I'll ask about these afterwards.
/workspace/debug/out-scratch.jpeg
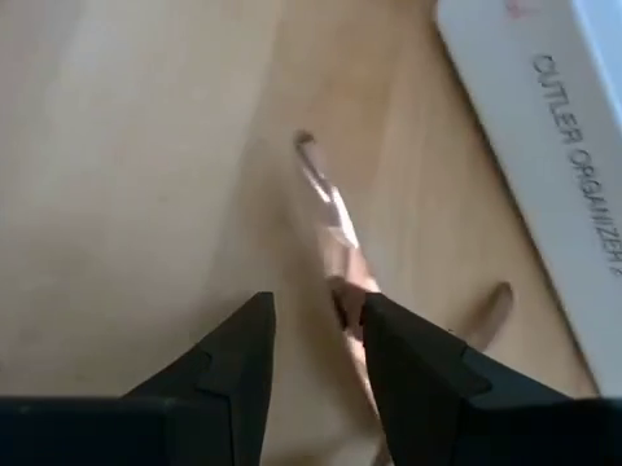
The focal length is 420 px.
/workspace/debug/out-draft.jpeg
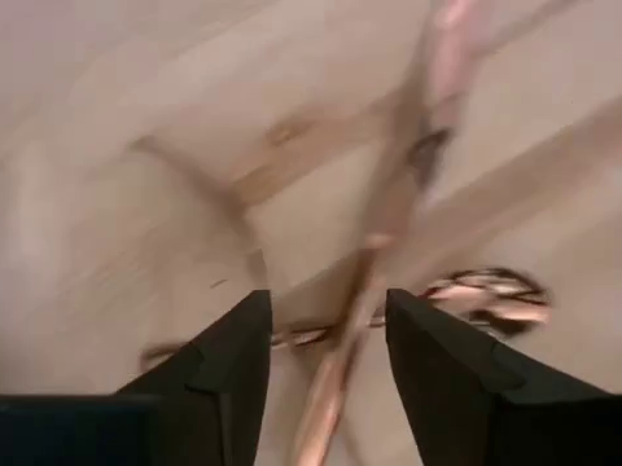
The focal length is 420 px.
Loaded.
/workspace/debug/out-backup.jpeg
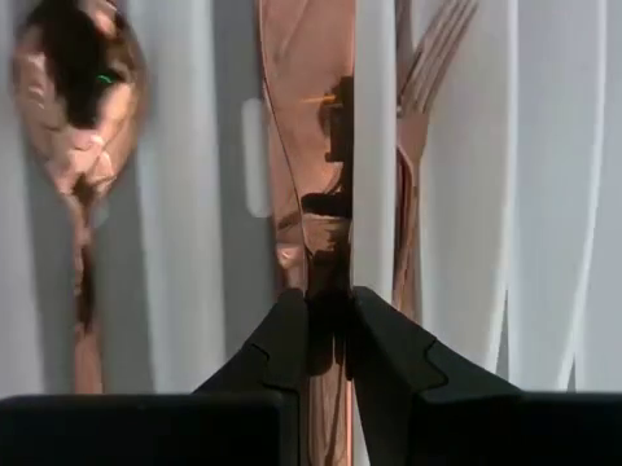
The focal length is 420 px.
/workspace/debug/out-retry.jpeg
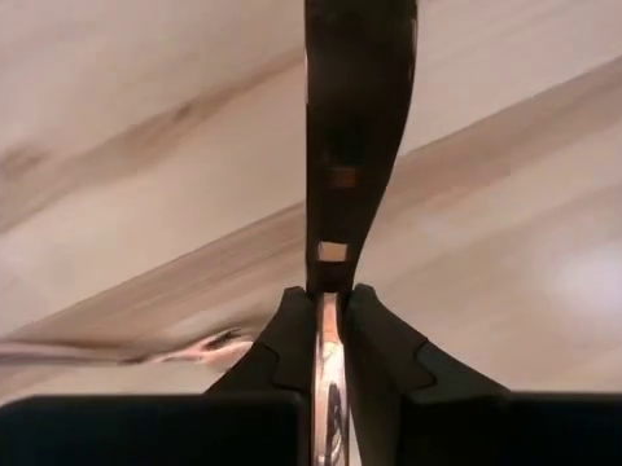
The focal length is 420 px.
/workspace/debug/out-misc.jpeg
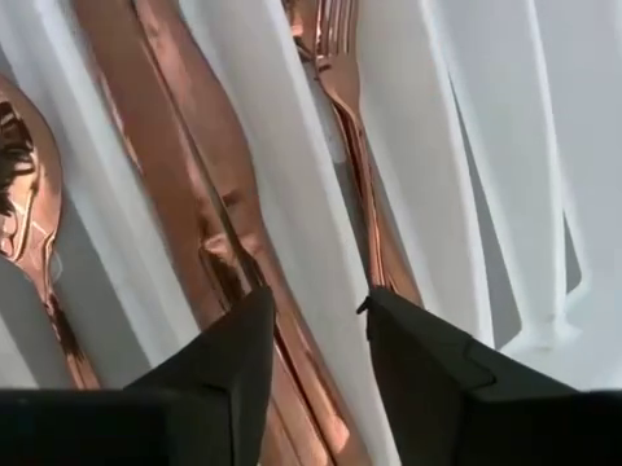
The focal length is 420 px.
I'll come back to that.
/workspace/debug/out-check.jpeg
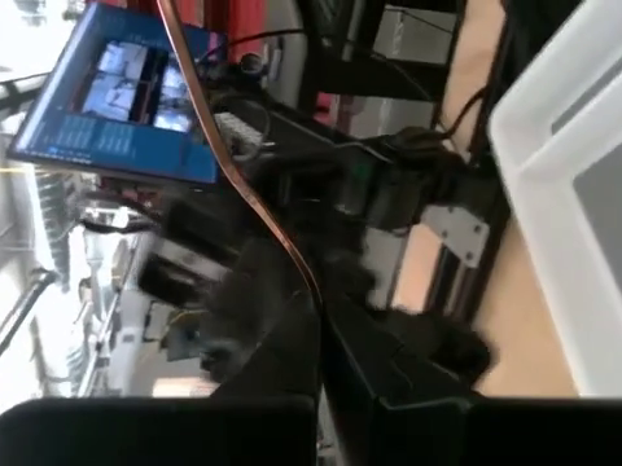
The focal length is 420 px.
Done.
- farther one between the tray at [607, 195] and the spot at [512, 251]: spot at [512, 251]
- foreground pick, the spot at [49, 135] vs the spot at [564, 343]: spot at [564, 343]
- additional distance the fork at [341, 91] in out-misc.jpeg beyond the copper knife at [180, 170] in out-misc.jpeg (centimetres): 3.0
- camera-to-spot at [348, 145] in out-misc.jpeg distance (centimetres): 17.2
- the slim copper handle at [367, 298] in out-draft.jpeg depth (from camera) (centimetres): 17.1
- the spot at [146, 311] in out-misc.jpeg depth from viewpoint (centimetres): 13.5
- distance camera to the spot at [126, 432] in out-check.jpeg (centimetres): 3.4
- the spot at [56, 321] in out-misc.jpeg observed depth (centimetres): 12.2
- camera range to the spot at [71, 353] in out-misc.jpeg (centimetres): 12.4
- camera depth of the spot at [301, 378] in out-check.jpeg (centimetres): 6.1
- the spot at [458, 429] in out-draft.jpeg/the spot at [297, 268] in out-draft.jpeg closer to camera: spot at [458, 429] in out-draft.jpeg
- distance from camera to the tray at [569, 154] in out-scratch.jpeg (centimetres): 15.2
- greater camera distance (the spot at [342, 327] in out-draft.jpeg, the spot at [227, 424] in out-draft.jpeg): spot at [342, 327] in out-draft.jpeg
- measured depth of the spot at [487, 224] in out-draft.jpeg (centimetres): 17.6
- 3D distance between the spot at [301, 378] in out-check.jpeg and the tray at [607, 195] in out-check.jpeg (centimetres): 34.4
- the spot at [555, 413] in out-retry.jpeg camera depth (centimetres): 3.6
